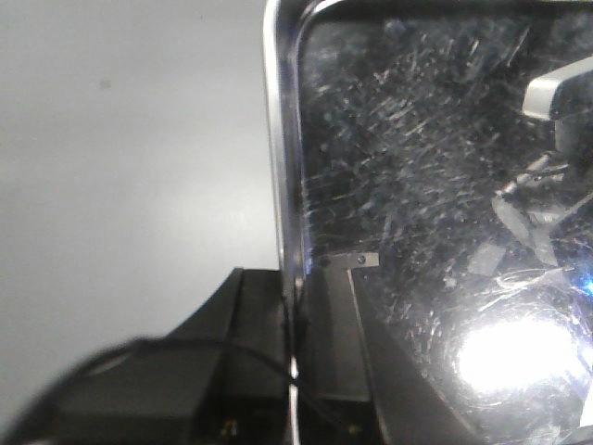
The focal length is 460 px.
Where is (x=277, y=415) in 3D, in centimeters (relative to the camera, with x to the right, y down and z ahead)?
(-0.1, 3.5, 7.5)

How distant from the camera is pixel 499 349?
0.495 feet

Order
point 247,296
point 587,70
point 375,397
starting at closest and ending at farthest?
point 375,397 < point 247,296 < point 587,70

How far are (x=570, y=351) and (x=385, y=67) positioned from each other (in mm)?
113

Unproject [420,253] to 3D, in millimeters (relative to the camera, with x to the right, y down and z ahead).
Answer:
(43, 16, 145)

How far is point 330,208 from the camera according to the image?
0.475 feet

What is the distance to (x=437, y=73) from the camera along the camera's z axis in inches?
5.65

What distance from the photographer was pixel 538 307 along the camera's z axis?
0.493 feet

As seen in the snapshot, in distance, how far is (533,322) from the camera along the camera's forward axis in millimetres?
150

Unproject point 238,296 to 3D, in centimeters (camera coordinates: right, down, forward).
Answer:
(-1.0, 2.1, 10.1)

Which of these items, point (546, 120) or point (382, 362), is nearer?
point (382, 362)

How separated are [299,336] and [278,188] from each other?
1.73 inches

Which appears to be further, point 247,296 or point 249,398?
point 247,296

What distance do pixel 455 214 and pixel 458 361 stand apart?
0.158ft

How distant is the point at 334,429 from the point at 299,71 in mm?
106

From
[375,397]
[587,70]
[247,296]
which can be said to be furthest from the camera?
[587,70]

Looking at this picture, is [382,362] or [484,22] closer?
[382,362]

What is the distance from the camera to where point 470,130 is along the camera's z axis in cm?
14.2

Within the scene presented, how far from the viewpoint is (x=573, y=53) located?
15.3cm

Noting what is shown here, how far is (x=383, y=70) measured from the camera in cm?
14.3

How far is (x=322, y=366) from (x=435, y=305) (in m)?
0.079

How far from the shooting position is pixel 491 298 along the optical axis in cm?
14.7
